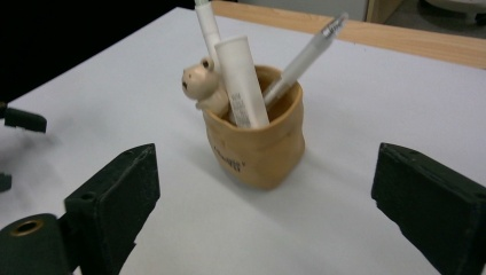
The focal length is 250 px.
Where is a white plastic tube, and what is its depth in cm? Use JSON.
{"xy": [238, 71], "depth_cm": 16.9}
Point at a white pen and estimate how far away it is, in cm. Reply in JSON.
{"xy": [321, 41], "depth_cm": 14.8}
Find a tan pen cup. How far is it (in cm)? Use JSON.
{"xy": [258, 154], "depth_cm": 17.4}
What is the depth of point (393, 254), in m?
0.164
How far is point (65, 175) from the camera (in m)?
0.275
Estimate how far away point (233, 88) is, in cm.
17.3
